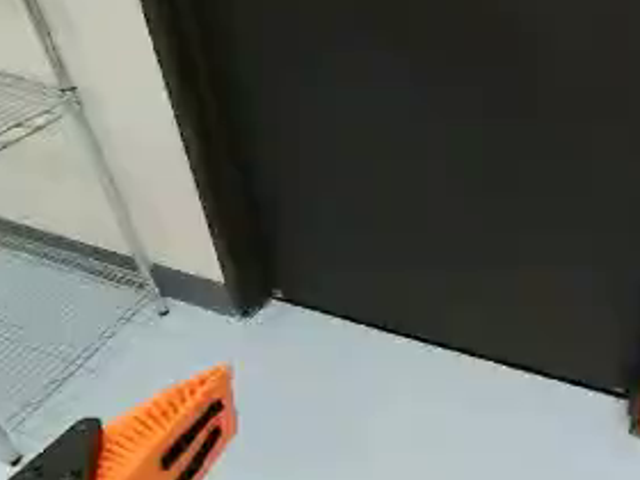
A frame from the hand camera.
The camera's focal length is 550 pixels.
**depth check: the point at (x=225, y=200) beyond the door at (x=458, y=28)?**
Yep

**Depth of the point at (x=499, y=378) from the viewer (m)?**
1.180 m

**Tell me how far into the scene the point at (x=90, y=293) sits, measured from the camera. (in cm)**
157.7 cm

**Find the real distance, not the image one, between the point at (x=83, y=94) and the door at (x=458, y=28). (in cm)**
74.7 cm

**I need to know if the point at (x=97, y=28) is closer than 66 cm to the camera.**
Nope

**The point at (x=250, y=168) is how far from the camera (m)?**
1.182 m

